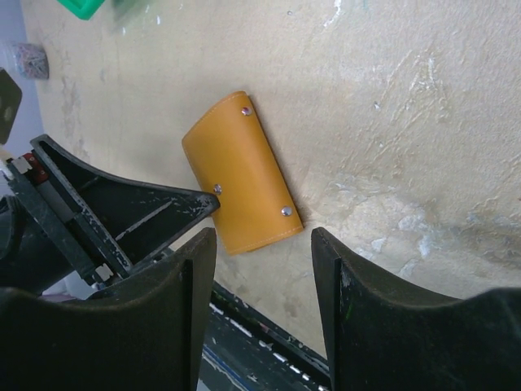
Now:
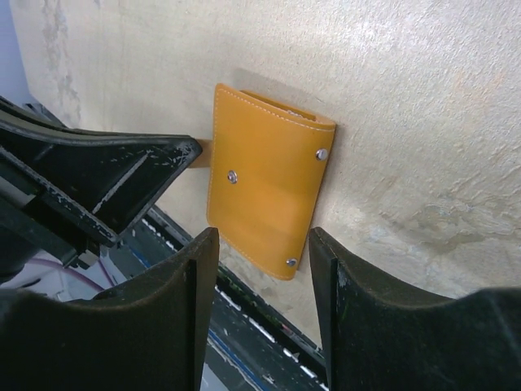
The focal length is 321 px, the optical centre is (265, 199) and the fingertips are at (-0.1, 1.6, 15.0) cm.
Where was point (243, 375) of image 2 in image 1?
[231, 380]
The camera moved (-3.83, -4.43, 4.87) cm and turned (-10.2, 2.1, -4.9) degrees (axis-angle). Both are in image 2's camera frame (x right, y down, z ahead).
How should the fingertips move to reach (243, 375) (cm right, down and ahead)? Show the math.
In image 1: (231, 380)
Lens distortion: small
With the camera's turn undone = (231, 380) rotated by (10.2, -2.1, 4.9) degrees = (210, 308)
Shift in y = 308 − 375 = -67 px
Pixels from centre = 308 − 199 = 109 px
Depth = (focal length × move down − pixels from centre × move ahead) / shift = (321 × (-4.43) − 109 × 4.87) / (-67) = (-1422.03 − 530.83) / (-67) = -1952.86 / (-67) = 29.1 cm
Right of the camera = (x − centre x) × depth / focal length = (243 − 265) × 29.1 / 321 = -2.0 cm
Down from the camera = (y − centre y) × depth / focal length = (375 − 199) × 29.1 / 321 = 16.0 cm
Offset = (right, down, depth) − fingertips = (-2.0, 16.0, 29.1) − (-0.1, 1.6, 15.0) = (-1.9, 14.4, 14.1) cm
Is that point where the fingertips would close? no
